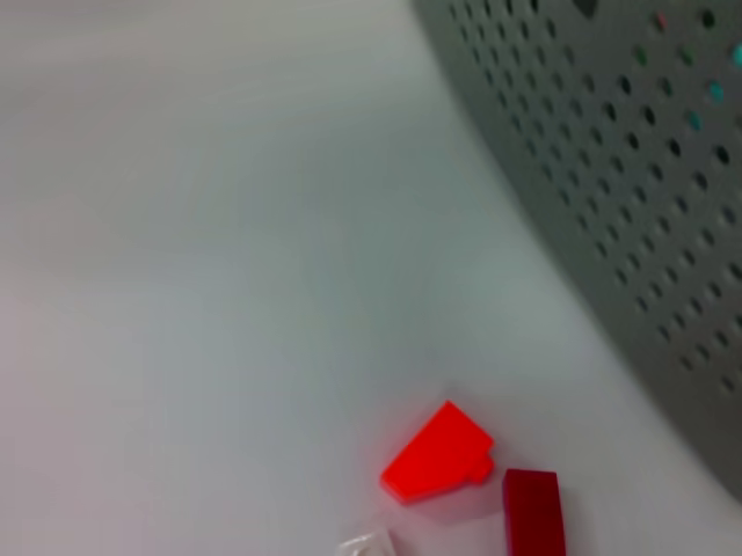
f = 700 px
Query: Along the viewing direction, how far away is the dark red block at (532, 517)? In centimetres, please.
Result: The depth is 21.1 centimetres.
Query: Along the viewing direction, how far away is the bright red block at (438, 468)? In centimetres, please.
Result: The depth is 21.9 centimetres.
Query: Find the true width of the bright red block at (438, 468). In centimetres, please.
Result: 2.1 centimetres
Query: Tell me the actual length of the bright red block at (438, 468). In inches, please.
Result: I'd say 1.3 inches.
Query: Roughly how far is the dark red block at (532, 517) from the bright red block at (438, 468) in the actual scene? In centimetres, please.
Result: Estimated: 3.1 centimetres.
